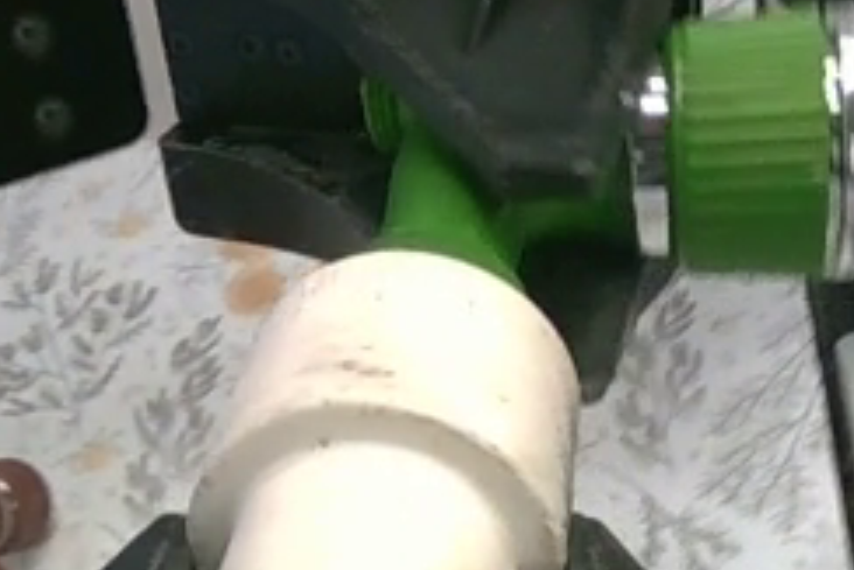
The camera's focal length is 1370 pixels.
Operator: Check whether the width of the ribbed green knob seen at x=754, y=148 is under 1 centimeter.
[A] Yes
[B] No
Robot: B
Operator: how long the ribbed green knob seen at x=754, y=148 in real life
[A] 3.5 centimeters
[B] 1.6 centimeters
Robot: A
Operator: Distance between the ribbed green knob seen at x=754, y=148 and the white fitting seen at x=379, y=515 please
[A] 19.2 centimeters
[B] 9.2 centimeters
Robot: B
